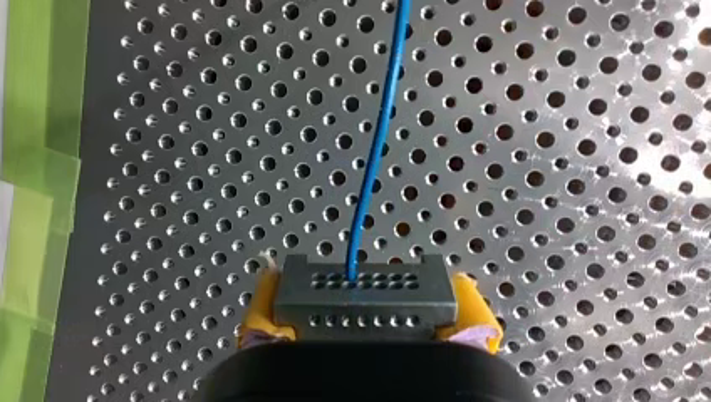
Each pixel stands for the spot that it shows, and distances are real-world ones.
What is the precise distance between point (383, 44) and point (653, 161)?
146 millimetres

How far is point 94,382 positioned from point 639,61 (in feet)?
1.176

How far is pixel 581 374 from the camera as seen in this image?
0.271 meters

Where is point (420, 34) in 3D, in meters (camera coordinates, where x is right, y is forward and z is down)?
(0.032, 0.256, -0.092)

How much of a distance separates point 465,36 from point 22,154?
263mm

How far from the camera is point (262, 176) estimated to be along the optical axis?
281mm

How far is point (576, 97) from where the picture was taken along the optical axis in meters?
0.249

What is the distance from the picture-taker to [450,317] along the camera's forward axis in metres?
0.115

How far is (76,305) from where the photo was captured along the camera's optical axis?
31.2 cm

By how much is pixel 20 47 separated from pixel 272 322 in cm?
27.4

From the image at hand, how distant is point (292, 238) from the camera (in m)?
0.288

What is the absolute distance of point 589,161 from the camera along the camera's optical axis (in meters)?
0.253

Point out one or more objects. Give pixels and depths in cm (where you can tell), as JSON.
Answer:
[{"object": "cable", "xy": [378, 143]}, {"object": "connector", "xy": [366, 293], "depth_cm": 11.6}, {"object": "tabletop", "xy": [586, 168], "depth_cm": 25.4}]

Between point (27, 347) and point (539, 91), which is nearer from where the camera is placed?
point (539, 91)

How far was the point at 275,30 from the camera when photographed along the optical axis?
0.268 metres

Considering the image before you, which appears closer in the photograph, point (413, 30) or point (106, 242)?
point (413, 30)

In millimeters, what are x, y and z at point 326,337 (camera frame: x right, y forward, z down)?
(-7, 119, 29)

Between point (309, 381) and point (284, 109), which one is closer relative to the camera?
point (309, 381)
